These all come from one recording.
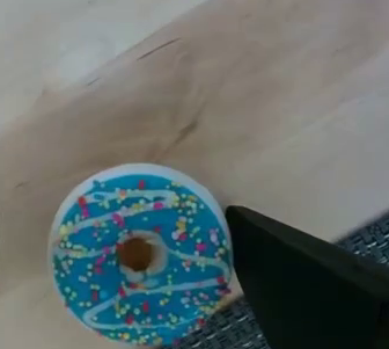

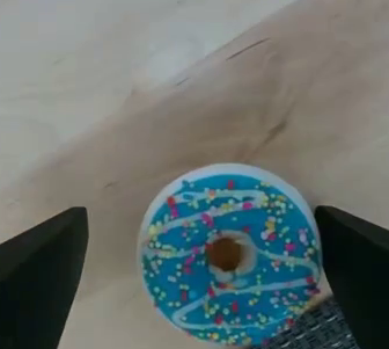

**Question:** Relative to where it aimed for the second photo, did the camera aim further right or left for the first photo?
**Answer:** right

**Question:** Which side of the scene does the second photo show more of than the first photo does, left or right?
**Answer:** left

